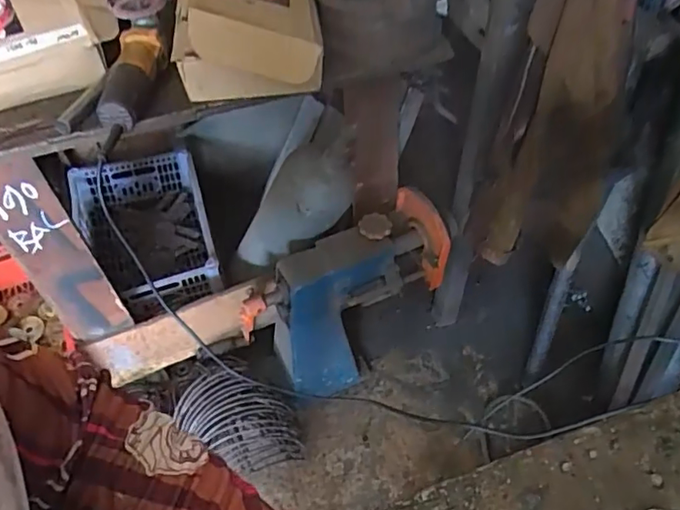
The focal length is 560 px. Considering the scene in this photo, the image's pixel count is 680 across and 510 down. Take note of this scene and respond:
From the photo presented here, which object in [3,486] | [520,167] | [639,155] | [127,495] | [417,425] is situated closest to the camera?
[3,486]

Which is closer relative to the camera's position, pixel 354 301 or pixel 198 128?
pixel 354 301

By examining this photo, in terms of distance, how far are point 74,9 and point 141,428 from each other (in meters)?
0.774

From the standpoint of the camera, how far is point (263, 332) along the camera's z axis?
1382 mm

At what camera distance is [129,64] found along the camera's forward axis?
860 mm

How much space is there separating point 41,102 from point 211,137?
76.9cm

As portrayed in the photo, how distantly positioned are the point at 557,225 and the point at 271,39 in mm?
619

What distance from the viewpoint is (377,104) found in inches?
42.88

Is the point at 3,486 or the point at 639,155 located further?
the point at 639,155

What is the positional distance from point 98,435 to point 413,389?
1.178 m

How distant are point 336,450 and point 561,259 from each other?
0.672 metres

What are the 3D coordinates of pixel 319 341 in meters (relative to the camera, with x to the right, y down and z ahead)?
(-0.046, 0.199, 1.258)

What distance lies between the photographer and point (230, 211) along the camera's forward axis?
1.772m

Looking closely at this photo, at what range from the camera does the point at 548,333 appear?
1.309 m

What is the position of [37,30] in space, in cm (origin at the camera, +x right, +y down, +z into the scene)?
(-44.3, -32.6, 84.3)

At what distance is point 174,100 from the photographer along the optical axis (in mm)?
879

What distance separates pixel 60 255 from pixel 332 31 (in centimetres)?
62.1

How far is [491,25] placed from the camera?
873 millimetres

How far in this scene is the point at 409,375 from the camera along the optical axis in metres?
1.435

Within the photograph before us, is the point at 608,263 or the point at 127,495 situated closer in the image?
the point at 127,495

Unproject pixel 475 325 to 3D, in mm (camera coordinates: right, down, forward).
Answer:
(359, 190, 1473)

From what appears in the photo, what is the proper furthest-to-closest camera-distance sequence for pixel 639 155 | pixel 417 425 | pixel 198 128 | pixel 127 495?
pixel 198 128 → pixel 417 425 → pixel 639 155 → pixel 127 495

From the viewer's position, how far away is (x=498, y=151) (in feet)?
2.918
